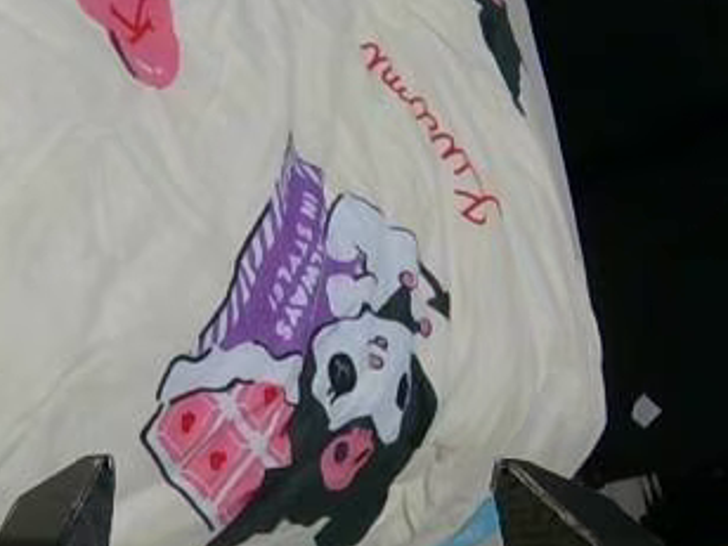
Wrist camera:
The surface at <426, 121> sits 62.0 centimeters from the camera.
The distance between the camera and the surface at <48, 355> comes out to 30.9 centimeters.
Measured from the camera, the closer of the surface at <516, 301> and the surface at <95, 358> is the surface at <95, 358>.
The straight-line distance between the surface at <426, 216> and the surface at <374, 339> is 10.9 centimeters.
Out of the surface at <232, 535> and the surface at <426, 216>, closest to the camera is the surface at <232, 535>.
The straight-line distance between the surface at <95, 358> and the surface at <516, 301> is 35.7 centimeters.
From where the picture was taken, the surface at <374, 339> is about 48.3 centimeters away.
